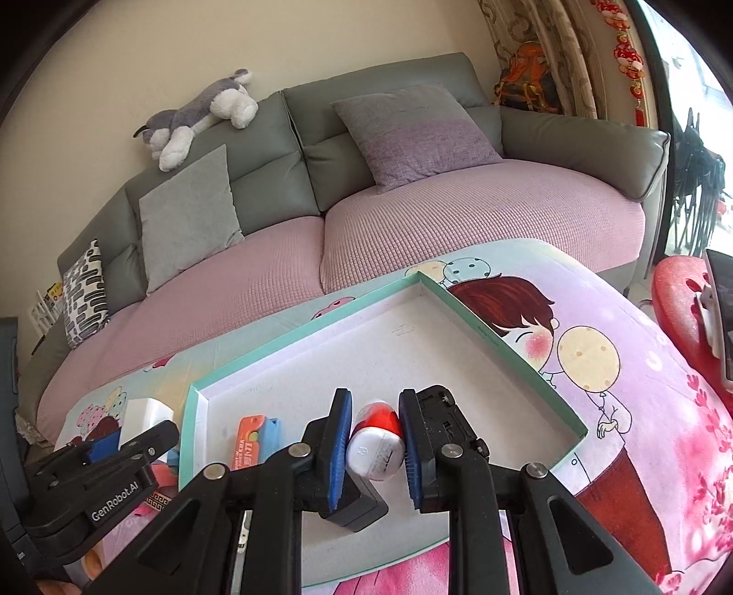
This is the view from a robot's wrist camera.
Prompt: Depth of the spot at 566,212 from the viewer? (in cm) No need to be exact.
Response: 41 cm

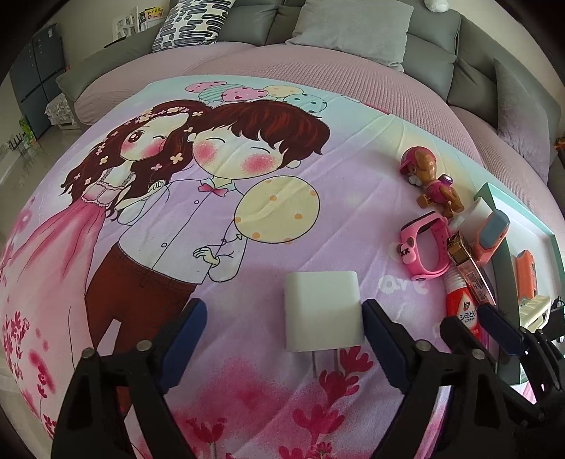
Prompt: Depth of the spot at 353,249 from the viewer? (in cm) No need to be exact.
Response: 15 cm

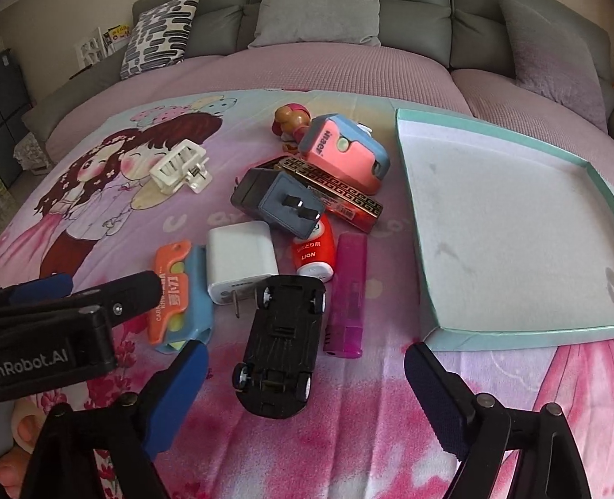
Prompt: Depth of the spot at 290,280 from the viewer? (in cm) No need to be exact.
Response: 14 cm

